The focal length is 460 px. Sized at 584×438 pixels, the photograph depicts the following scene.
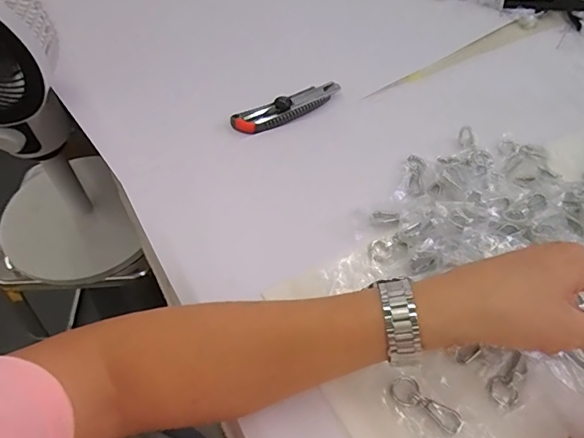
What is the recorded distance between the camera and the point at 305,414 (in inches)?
13.91

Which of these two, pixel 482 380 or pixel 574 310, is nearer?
pixel 574 310

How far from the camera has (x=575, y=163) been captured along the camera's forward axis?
0.516 m

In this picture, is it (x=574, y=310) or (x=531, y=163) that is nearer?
(x=574, y=310)

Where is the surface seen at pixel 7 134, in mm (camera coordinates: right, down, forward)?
(-376, -112, 608)

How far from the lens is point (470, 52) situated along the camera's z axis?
65.2 centimetres

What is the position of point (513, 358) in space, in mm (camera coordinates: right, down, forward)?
(183, 116, 381)

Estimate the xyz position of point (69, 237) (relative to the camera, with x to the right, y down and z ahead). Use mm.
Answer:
(-394, 33, 813)

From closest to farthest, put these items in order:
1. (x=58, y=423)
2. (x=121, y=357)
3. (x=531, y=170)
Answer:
(x=58, y=423)
(x=121, y=357)
(x=531, y=170)

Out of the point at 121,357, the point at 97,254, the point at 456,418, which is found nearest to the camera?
the point at 121,357

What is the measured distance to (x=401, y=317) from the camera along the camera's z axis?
29.5 cm

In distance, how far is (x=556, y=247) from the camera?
12.26 inches

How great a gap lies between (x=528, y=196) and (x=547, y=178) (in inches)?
1.56

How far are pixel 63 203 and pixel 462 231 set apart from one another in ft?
2.344

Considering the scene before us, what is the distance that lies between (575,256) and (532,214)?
0.530ft

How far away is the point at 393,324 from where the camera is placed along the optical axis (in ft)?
0.970

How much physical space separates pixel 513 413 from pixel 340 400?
135 mm

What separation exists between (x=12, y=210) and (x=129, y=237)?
0.780 feet

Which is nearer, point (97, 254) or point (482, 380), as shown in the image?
point (482, 380)

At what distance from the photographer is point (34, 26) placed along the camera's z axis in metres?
0.501

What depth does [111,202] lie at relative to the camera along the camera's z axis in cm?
84.0

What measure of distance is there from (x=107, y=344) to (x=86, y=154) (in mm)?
718

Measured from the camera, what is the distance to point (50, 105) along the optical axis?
592mm
